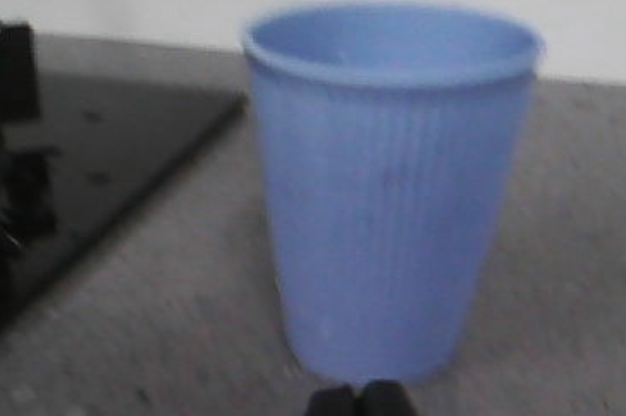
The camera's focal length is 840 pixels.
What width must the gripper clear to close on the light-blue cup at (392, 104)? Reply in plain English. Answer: Approximately 6.8 centimeters.
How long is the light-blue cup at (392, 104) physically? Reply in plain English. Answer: It comes to about 12.4 centimeters.
